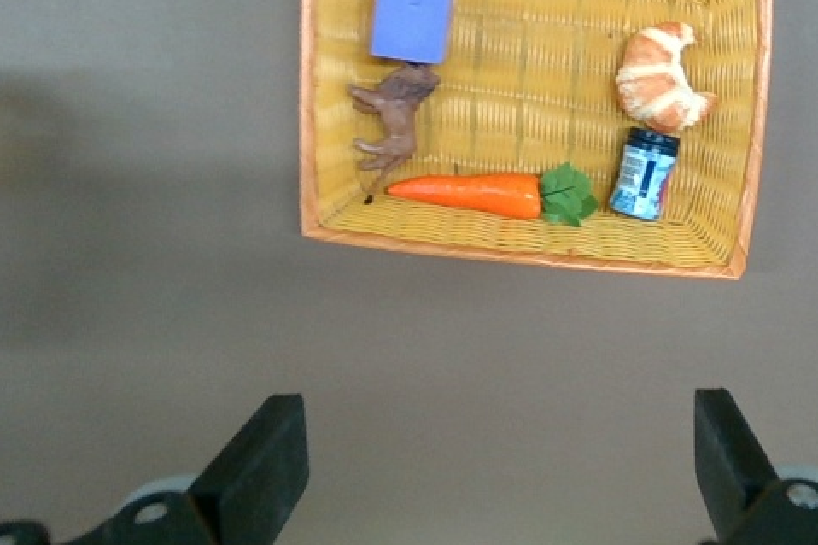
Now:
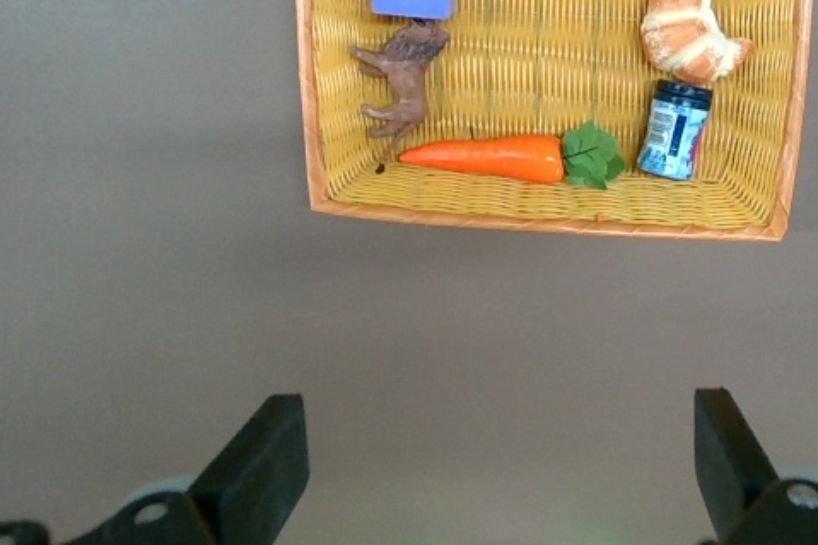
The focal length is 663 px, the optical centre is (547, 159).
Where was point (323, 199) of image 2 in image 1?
[314, 225]
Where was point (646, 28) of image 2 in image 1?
[621, 79]
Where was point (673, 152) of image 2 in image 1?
[643, 194]
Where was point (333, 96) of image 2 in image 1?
[329, 130]
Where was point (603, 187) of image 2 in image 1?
[577, 224]
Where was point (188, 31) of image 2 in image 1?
[193, 63]
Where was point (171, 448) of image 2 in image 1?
[143, 468]
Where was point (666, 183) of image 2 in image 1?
[635, 223]
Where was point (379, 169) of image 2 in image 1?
[368, 200]
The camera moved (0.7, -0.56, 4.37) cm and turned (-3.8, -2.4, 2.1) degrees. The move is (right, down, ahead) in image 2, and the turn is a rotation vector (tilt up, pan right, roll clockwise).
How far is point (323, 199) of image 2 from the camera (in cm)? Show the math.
Same point in image 1: (314, 225)
Lens distortion: small
Without the rotation = (314, 225) rotated by (3.8, 2.4, -2.1) degrees = (348, 188)
Parallax in x = 348 - 323 = 25 px
Pixels from centre = 348 - 547 = -199 px
Depth = (focal length * move right - pixels from centre * move ahead) / parallax = (663 * 0.7 - (-199) * 4.37) / 25 = (464.1 - (-869.63)) / 25 = 1333.73 / 25 = 53.3 cm
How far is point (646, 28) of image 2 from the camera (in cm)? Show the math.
Same point in image 1: (621, 79)
Lens distortion: small
Without the rotation = (621, 79) rotated by (3.8, 2.4, -2.1) degrees = (646, 30)
Parallax in y = 30 - 28 = 2 px, too small to triangulate
Depth ~ 54.2 cm
